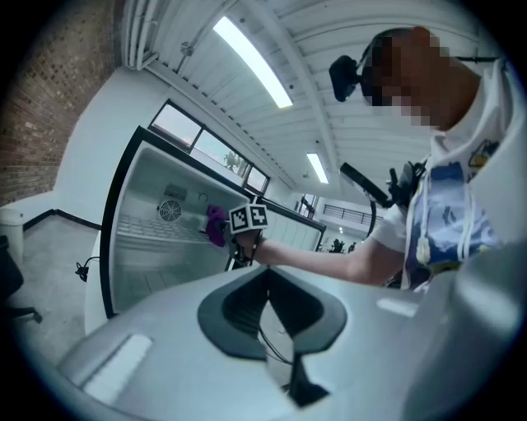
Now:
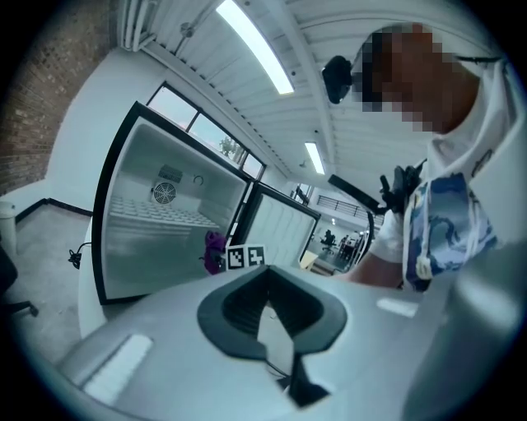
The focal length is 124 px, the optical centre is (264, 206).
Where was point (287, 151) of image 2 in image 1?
[290, 163]
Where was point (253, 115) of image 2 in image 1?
[254, 129]
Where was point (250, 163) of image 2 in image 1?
[254, 176]
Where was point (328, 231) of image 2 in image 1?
[335, 240]
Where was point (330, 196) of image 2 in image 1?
[336, 204]
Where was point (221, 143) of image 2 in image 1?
[226, 157]
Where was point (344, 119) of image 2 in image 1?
[344, 127]
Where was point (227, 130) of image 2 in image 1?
[231, 145]
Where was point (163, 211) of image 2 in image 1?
[169, 229]
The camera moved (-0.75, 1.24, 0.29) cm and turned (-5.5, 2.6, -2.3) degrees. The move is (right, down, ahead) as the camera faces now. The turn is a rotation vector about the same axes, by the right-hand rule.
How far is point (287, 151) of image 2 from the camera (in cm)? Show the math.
In image 1: (290, 163)
Lens distortion: small
Corrected for the turn = (290, 163) rotated by (5.5, -2.6, 2.3) degrees = (287, 151)
Parallax in x = 287 - 287 = 0 px, too small to triangulate
Estimated depth ≈ 310.8 cm
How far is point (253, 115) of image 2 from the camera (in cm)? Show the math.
In image 1: (254, 129)
Lens distortion: too large to triangulate
Estimated depth ≈ 217.8 cm
